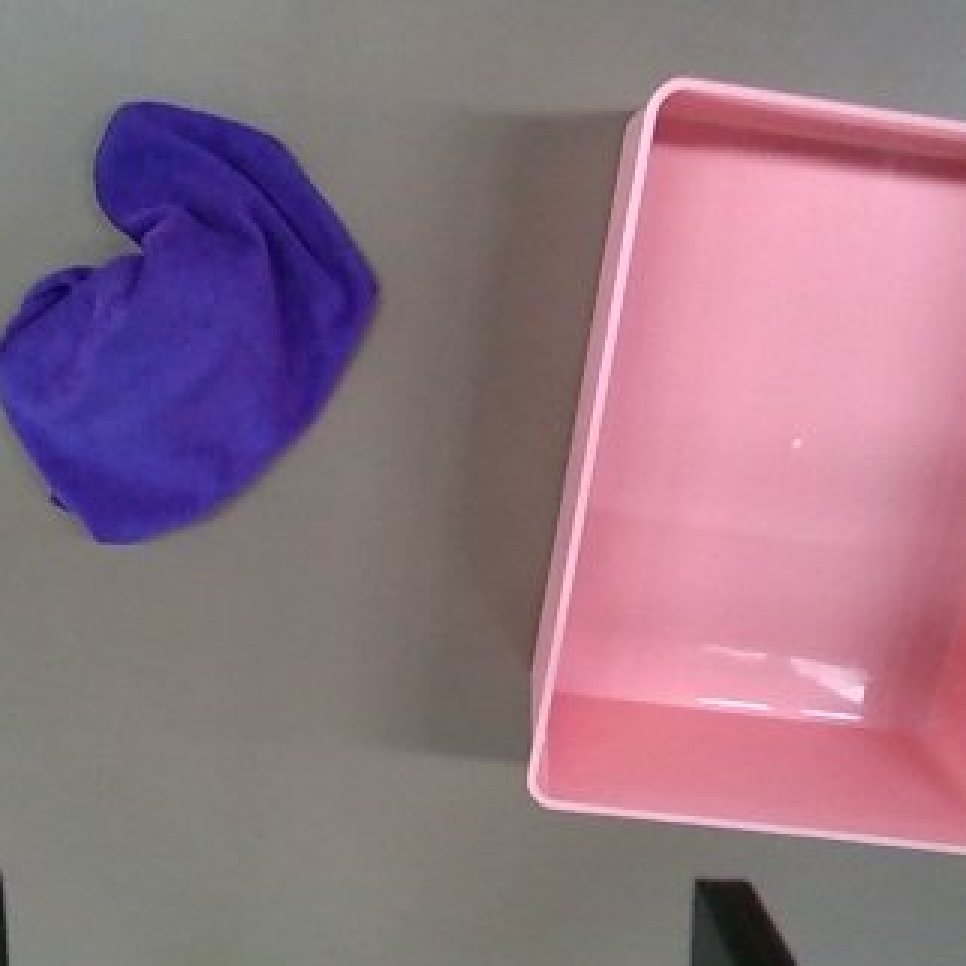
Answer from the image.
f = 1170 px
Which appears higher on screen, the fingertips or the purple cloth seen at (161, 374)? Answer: the purple cloth seen at (161, 374)
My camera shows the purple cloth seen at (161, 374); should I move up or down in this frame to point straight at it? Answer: up
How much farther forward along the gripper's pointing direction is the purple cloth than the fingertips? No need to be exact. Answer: 392 millimeters
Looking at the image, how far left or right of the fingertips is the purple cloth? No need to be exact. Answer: 115 millimeters to the left
